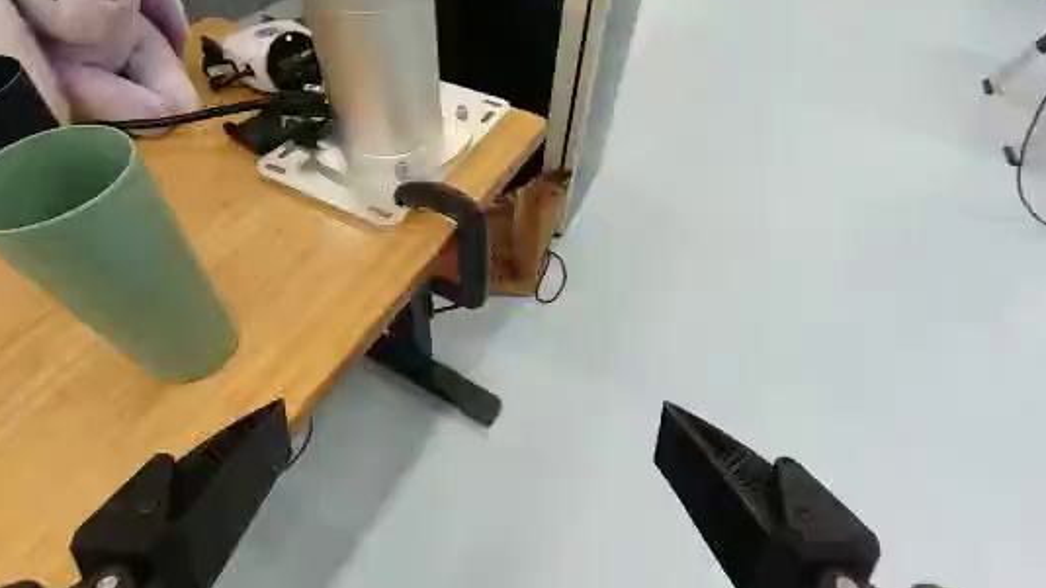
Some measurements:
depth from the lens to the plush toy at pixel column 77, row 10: 44.5 cm
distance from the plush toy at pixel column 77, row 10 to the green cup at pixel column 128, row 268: 37.5 cm
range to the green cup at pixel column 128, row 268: 26.2 cm
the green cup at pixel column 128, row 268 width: 8.4 cm
